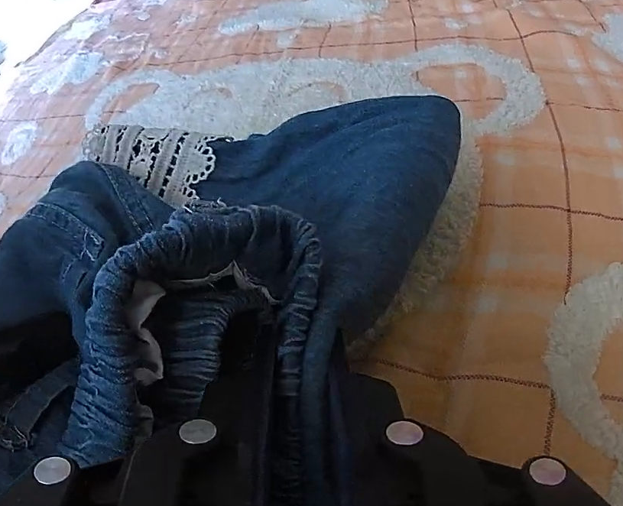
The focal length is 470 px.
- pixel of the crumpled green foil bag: Not visible
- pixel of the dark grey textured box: Dark grey textured box not found
